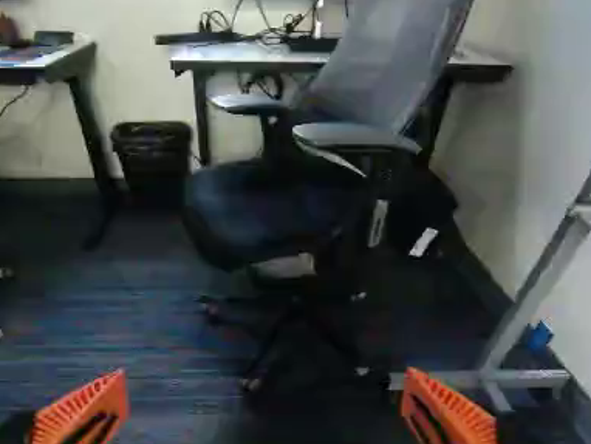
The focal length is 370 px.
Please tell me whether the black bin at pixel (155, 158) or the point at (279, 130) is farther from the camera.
The black bin at pixel (155, 158)
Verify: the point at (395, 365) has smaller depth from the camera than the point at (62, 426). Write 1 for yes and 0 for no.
0
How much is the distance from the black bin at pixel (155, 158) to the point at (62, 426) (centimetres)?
Around 186.2 cm
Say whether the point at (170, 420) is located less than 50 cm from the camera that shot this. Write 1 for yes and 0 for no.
0
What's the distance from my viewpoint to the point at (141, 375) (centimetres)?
Around 106.3 cm
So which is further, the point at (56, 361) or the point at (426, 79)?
The point at (56, 361)
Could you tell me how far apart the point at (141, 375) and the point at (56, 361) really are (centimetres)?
Around 29.9 cm
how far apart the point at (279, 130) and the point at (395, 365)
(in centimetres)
Around 84.2 cm
